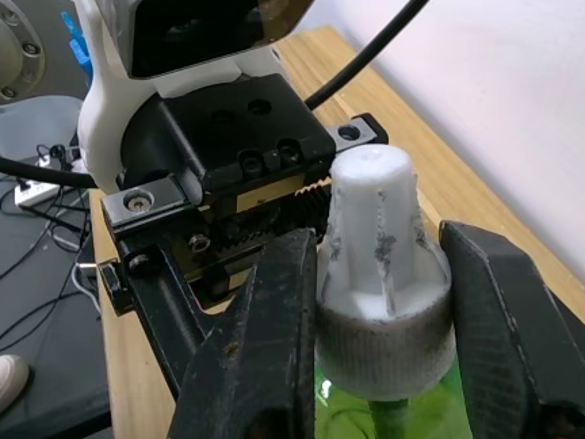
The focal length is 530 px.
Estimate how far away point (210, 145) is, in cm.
12.4
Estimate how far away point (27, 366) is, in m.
1.03
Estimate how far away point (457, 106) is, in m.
0.41
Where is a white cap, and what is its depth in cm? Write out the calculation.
Pixel: (383, 304)
Endpoints: (385, 145), (385, 400)
Span in the image = 400 − 145 = 255 px
Actual span ≈ 4.4 cm
Depth = focal length × actual span / span in the image = 530 × 4.4 / 255 = 9.1 cm
